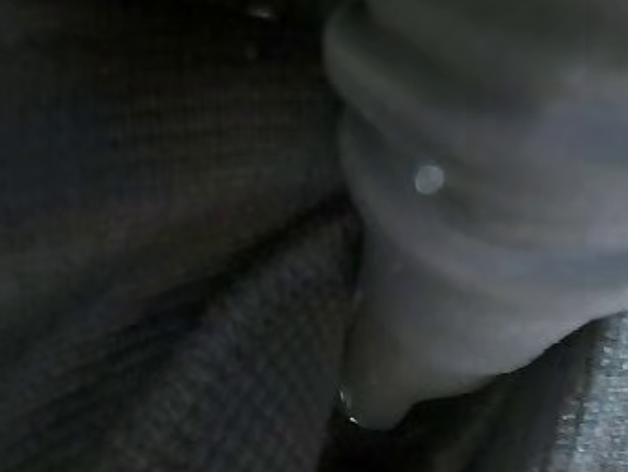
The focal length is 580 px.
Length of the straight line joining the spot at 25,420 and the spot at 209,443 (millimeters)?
21 mm.
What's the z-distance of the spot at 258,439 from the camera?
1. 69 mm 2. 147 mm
1
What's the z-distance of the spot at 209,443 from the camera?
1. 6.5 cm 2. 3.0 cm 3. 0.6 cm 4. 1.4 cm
1
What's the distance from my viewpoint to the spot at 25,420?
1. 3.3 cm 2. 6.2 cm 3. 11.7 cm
2
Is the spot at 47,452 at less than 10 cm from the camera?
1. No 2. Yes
2
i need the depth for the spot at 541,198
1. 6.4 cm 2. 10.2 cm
1
